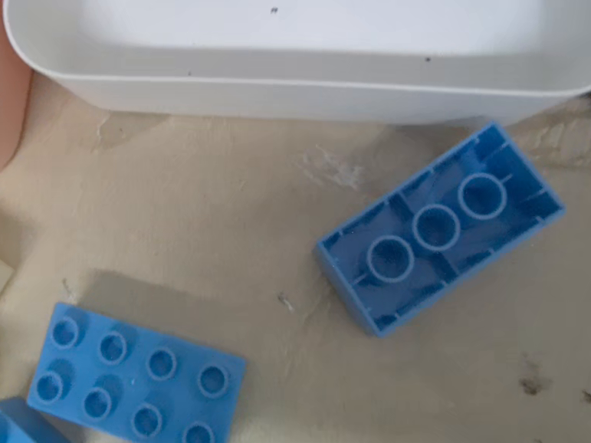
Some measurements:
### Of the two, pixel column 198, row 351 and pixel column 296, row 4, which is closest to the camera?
The nearer one is pixel column 198, row 351.

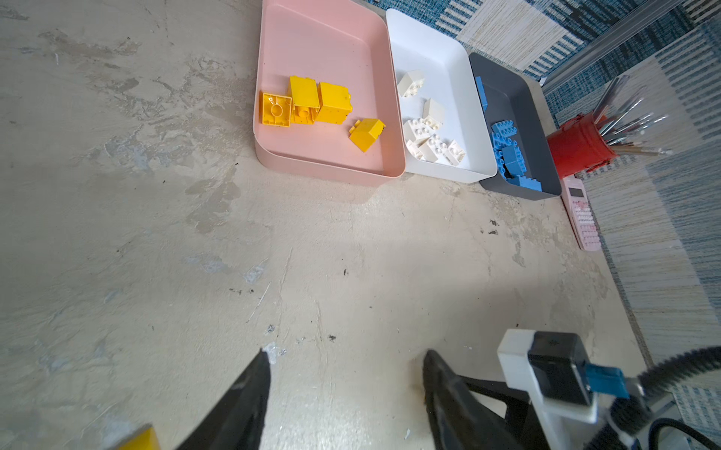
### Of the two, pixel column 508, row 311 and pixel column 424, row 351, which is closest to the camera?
The nearer one is pixel column 424, row 351.

